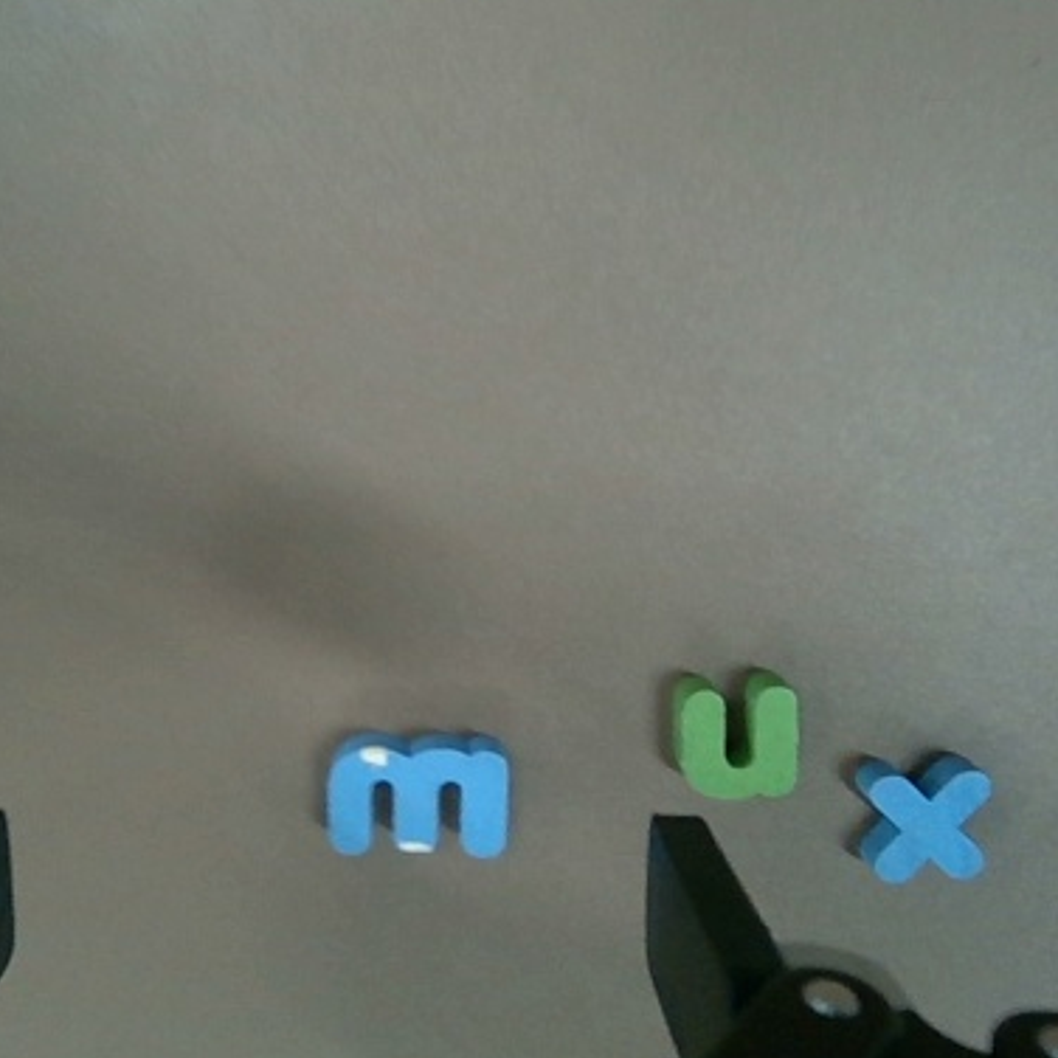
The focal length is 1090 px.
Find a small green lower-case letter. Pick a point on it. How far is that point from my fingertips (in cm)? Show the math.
Where the fingertips would meet: at (328, 877), depth: about 16.4 cm
Small green lower-case letter: at (755, 763), depth: about 21.9 cm
Forward = object depth - fingertip depth = 21.9 - 16.4 = 5.5 cm
Right of the fingertips: about 8.2 cm
Down from the fingertips: about -0.2 cm
Distance = sqrt(forward^2 + right^2 + down^2) = sqrt(5.5^2 + 8.2^2 + (-0.2)^2) = 9.9 cm
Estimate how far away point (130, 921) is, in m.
0.24
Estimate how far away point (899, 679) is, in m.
0.22
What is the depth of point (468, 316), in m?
0.21
